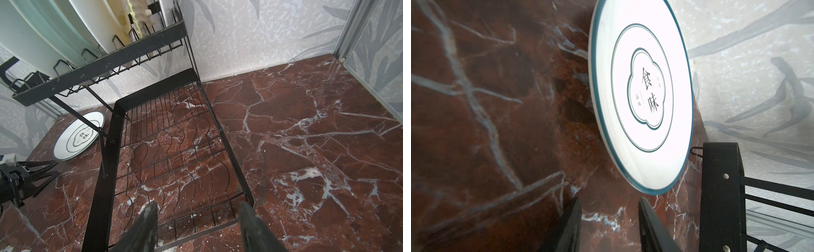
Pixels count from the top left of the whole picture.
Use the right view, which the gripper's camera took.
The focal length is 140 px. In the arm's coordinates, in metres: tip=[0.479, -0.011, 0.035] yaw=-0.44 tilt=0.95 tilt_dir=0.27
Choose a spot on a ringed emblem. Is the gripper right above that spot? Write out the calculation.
Ringed emblem: pixel (640, 87)
Spot straight below the gripper: (592, 196)
Error right in the picture ~ 0.059 m
Error up in the picture ~ 0.094 m
Picture right, in the arm's axes = (cos(yaw), sin(yaw)) = (cos(-0.44), sin(-0.44)) = (0.905, -0.426)
Picture up, in the arm's axes = (-sin(yaw), cos(yaw)) = (0.426, 0.905)
Move = error right * picture right + error up * picture up = 0.059 * (0.905, -0.426) + 0.094 * (0.426, 0.905) = (0.093, 0.060) m
New position = tip + move = (0.479, -0.011) + (0.093, 0.060) = (0.572, 0.049) m
Length of the move = sqrt(0.093**2 + 0.060**2) = 0.111 m
Lined up (within 0.02 m)? 0.111 >= 0.02, so no
